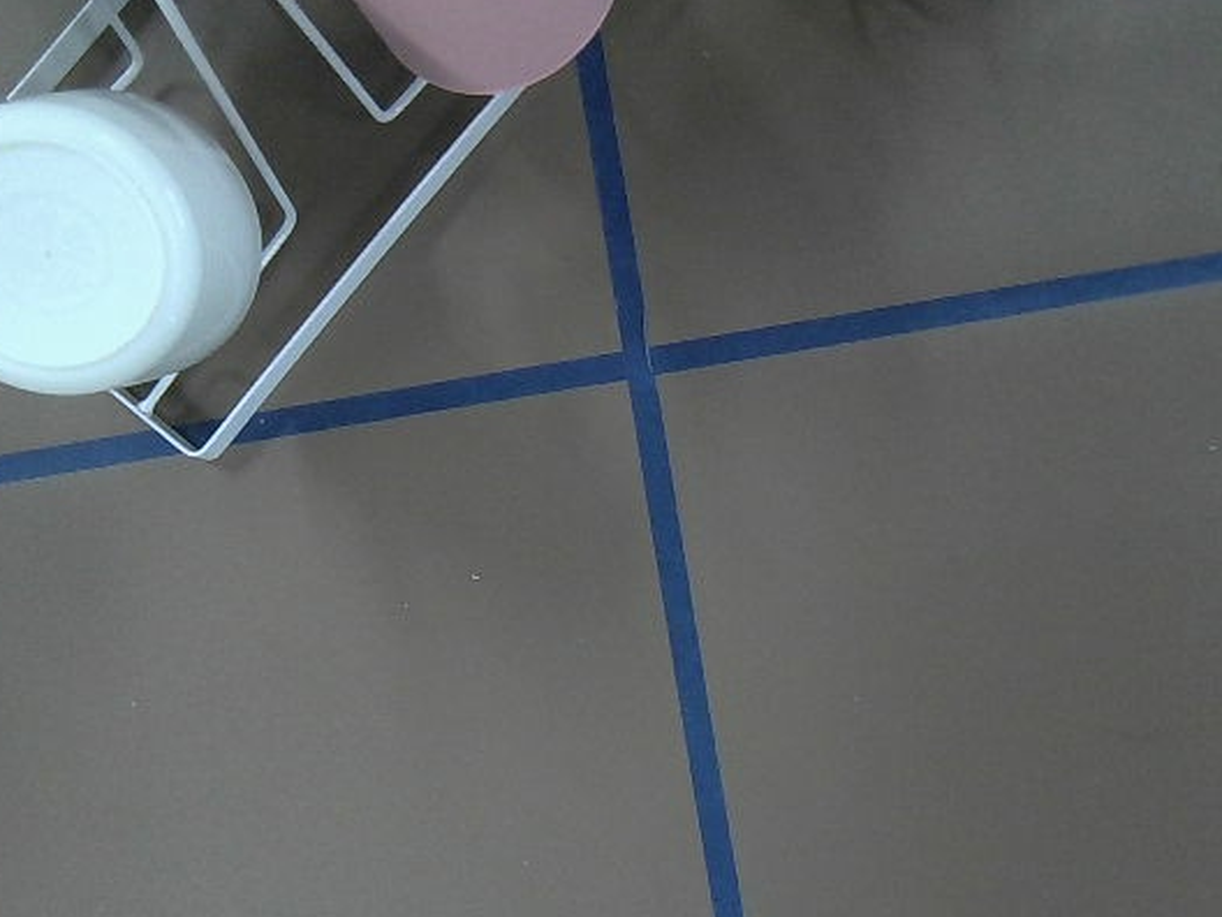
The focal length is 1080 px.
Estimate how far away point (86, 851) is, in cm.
37.8
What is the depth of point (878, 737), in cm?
36.9
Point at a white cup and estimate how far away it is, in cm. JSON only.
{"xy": [77, 232], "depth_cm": 21.7}
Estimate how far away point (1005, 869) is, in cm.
36.8
